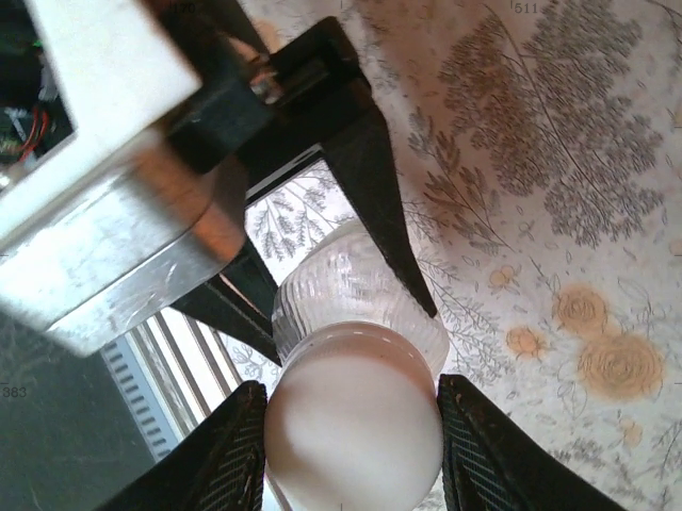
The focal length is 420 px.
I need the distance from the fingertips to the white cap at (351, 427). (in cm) roughly 0.8 centimetres
